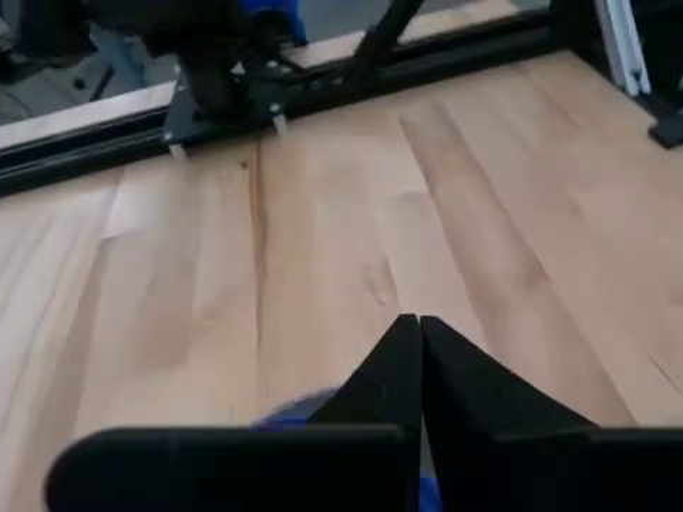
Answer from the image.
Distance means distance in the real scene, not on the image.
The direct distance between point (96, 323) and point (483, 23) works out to 19.5 inches.
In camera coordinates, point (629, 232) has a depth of 11.3 inches.
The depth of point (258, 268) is 13.6 inches.
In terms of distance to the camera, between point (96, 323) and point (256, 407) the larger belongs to point (96, 323).
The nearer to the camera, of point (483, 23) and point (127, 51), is point (483, 23).
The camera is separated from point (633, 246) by 10.9 inches.
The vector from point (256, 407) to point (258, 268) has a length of 4.4 inches.
